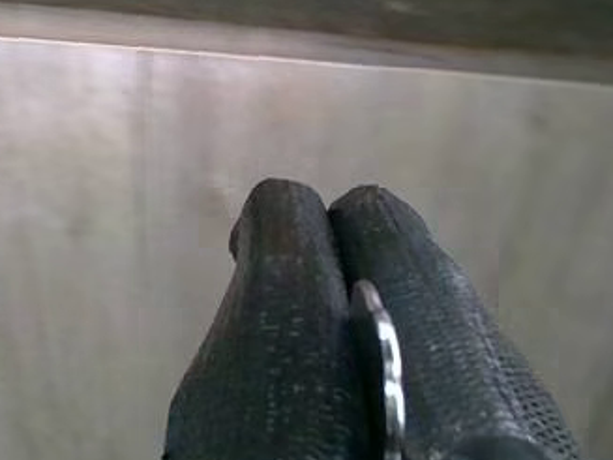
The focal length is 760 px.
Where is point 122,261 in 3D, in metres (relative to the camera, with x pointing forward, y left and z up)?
(0.512, 0.124, -0.021)

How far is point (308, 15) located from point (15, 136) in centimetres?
19.6

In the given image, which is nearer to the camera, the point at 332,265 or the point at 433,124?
the point at 332,265

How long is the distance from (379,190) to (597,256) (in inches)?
16.83

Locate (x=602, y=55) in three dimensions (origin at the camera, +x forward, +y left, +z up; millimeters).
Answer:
(406, -157, 93)

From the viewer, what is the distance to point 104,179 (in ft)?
1.537

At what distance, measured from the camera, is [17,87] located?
1.412 ft

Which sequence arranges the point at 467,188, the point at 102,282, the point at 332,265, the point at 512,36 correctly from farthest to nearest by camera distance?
the point at 102,282 > the point at 467,188 > the point at 512,36 > the point at 332,265

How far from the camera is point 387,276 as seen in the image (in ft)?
0.246

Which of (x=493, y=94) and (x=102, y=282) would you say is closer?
(x=493, y=94)

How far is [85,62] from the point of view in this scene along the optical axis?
1.370 feet

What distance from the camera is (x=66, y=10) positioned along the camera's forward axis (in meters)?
0.400

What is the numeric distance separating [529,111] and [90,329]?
1.113ft

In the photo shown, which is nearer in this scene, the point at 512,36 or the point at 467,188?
the point at 512,36

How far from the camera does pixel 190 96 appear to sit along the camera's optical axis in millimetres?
428

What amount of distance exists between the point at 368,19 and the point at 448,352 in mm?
352

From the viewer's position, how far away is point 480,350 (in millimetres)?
68

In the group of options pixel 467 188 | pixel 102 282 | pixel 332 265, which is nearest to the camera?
pixel 332 265

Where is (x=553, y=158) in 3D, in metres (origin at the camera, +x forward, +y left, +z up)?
(0.444, -0.142, 0.042)

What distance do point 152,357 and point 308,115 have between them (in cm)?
24.0

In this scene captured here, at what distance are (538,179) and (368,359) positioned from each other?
0.410 m

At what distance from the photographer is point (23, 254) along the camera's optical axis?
51.4cm

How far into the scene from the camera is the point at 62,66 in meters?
0.420
